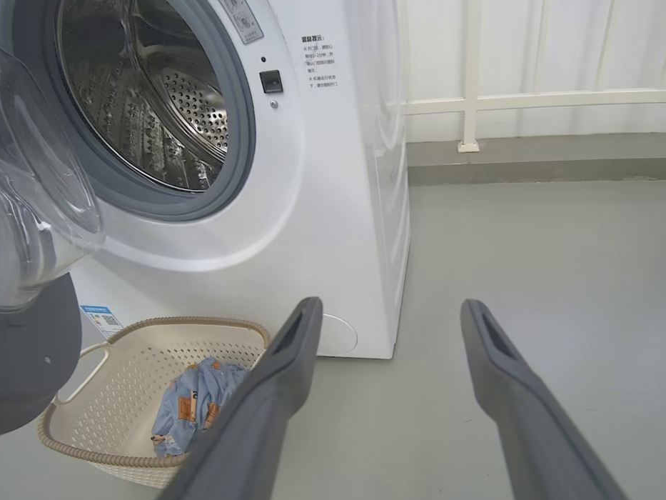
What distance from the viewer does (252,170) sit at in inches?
17.61

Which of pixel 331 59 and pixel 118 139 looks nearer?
pixel 331 59

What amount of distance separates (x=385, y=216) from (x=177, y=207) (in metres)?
0.285

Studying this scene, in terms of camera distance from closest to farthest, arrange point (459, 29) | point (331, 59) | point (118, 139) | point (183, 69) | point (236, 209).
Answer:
point (331, 59), point (236, 209), point (118, 139), point (183, 69), point (459, 29)

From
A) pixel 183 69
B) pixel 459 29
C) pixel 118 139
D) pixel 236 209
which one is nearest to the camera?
pixel 236 209

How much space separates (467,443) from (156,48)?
0.800m

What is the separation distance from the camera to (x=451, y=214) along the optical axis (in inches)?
37.25

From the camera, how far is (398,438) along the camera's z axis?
1.589ft

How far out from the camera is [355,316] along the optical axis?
1.720 ft

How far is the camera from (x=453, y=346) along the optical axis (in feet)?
1.928

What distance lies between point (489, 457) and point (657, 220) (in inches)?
29.33

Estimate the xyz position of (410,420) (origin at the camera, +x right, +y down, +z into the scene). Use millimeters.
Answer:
(112, 244, 501)

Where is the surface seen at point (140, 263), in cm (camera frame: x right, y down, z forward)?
(-28.6, 2.0, 57.2)

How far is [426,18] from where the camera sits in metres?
0.977

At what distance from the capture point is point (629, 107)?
991 mm

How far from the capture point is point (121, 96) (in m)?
0.597

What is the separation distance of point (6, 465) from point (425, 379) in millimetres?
668

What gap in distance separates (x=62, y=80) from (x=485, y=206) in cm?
90.9

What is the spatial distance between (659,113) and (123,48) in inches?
55.64

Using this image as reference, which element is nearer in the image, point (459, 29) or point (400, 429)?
point (400, 429)

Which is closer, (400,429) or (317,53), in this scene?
(317,53)

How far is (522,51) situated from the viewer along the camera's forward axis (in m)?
0.970

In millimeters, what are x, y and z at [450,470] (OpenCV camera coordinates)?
(148, 280, 435)
